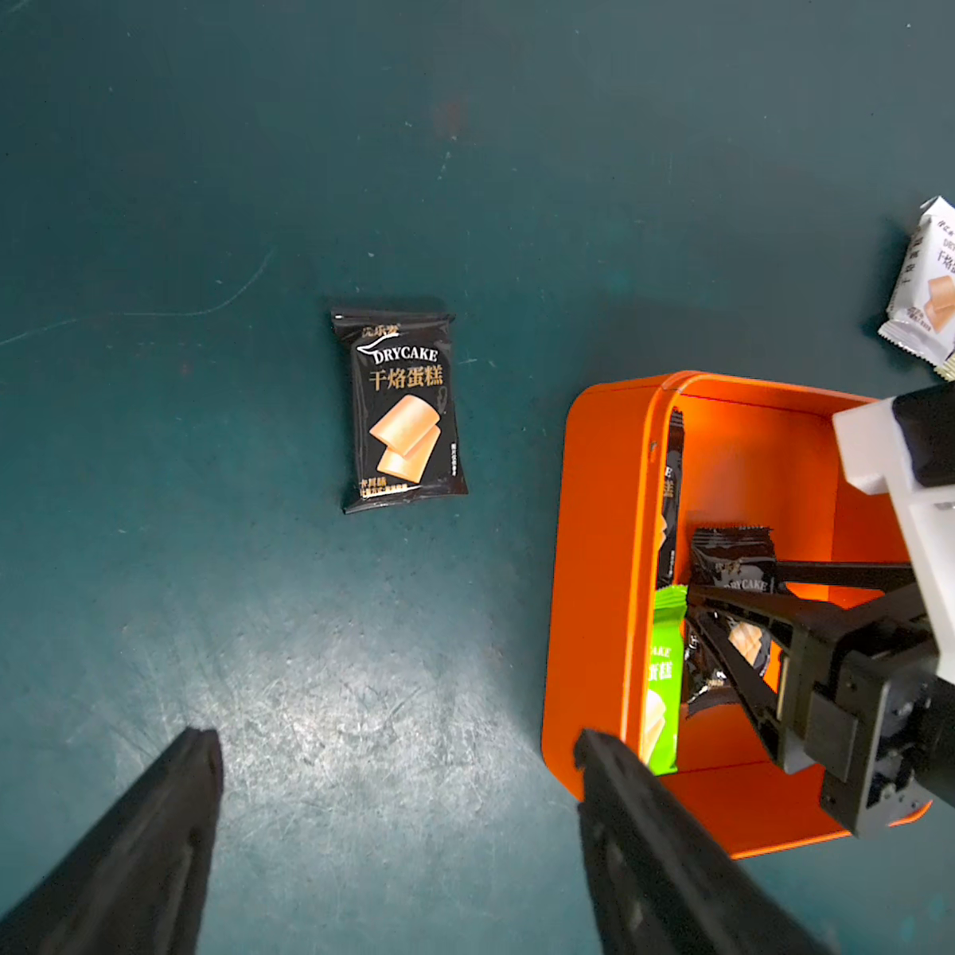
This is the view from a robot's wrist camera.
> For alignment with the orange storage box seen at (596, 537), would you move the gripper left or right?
right
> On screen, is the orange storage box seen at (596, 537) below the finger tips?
no
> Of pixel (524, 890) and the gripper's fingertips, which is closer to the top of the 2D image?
the gripper's fingertips
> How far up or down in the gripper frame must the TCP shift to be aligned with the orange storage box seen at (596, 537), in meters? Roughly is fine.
down: 0.04 m
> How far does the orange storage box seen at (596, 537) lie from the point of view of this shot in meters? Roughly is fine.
roughly 0.22 m
